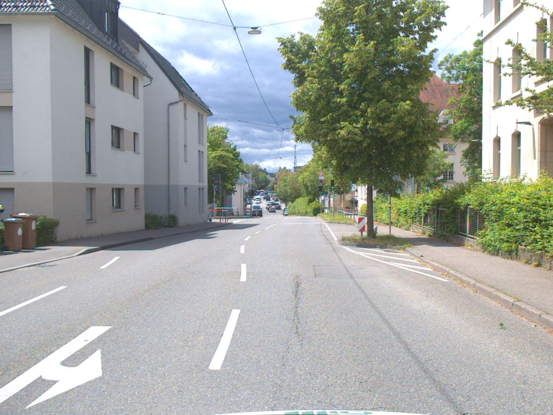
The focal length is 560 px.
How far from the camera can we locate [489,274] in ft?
36.1

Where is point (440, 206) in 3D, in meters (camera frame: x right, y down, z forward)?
(6.49, -0.01, 21.77)

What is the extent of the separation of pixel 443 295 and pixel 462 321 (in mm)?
2158

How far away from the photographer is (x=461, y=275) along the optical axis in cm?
1132

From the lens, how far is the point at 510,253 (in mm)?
14079

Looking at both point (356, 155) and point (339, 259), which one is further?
point (356, 155)

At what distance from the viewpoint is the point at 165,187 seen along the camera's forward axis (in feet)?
124

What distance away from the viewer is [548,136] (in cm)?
2163

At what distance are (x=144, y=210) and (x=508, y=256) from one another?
22.1 metres

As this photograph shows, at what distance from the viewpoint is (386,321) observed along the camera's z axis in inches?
293

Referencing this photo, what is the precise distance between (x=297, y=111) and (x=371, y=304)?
512 inches

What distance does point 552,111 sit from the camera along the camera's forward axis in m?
9.53

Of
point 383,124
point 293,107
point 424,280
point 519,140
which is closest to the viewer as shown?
point 424,280

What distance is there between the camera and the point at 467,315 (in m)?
7.79

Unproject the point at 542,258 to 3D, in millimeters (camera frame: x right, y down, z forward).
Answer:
(5866, 1068, 12084)

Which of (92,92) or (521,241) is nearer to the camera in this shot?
(521,241)

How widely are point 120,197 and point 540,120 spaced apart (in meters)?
19.7

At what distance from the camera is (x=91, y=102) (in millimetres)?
24689

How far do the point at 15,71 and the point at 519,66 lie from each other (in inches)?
705

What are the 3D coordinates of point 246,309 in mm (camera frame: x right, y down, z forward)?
(-436, 1435, 8249)

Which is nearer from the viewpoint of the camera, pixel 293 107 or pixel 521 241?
pixel 521 241

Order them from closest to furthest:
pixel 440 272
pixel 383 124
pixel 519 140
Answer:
pixel 440 272
pixel 383 124
pixel 519 140

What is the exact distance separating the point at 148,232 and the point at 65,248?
37.8 ft
